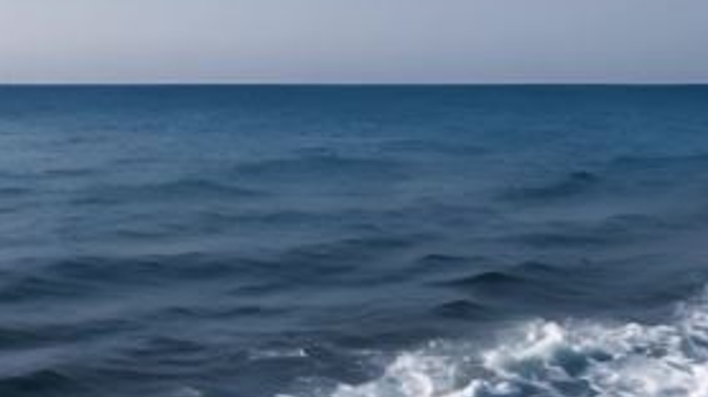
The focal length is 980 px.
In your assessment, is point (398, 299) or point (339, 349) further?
point (398, 299)

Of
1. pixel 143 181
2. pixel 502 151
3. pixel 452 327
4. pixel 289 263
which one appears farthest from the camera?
pixel 502 151

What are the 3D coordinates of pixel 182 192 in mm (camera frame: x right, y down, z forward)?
(-7200, -257, 40455)

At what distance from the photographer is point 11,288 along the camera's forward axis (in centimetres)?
2295

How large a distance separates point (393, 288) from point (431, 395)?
745 cm

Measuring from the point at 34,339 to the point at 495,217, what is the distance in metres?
19.4

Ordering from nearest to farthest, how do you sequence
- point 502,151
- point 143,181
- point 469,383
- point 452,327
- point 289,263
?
point 469,383, point 452,327, point 289,263, point 143,181, point 502,151

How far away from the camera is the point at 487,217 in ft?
114

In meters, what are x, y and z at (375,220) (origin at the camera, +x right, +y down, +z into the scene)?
(0.69, 0.74, 33.67)

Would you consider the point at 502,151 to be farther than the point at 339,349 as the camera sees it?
Yes

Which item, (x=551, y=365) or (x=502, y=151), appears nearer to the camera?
(x=551, y=365)

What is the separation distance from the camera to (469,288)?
78.6 ft

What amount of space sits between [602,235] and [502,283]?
8.27 meters

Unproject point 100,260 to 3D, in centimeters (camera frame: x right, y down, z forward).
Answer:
(-685, 169, 2610)

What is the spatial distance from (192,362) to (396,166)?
35.1 m

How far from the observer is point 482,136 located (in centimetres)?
7879

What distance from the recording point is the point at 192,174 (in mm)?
47371

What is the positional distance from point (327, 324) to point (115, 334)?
14.4 feet

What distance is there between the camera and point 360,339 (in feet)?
64.4

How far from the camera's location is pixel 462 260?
88.9ft

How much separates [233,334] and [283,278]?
4.98 meters

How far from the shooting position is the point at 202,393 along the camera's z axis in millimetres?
16464

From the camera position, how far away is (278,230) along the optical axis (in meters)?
31.4
